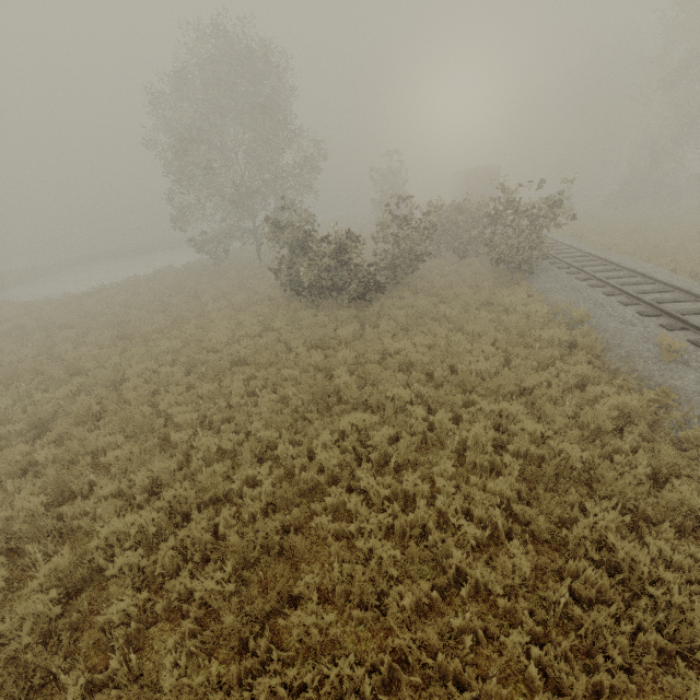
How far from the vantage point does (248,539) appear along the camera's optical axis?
199 inches

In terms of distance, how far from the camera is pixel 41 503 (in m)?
6.35

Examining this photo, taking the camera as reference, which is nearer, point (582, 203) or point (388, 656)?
point (388, 656)

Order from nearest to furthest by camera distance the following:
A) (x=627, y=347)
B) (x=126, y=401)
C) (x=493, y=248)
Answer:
(x=627, y=347) → (x=126, y=401) → (x=493, y=248)

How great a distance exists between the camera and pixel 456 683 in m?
3.72

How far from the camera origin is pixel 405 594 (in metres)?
4.35

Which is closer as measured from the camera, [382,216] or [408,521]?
[408,521]

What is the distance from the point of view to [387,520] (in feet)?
16.9

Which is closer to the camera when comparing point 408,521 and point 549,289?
point 408,521

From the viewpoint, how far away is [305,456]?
6754 mm

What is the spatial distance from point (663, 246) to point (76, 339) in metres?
28.4

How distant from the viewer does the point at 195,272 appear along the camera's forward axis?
2702cm

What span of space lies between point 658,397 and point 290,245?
1386 cm

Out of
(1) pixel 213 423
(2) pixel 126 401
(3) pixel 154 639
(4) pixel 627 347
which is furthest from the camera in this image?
(2) pixel 126 401

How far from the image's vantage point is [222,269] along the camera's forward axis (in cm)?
2622

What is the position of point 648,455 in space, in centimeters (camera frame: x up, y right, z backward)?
(-178, 501, -589)

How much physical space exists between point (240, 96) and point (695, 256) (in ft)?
83.0

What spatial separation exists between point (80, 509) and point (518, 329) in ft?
37.7

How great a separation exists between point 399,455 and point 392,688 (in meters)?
3.14

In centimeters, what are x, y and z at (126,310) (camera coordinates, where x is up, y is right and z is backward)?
(221, -1238, -1938)

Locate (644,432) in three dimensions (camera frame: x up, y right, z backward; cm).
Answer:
(-154, 549, -652)
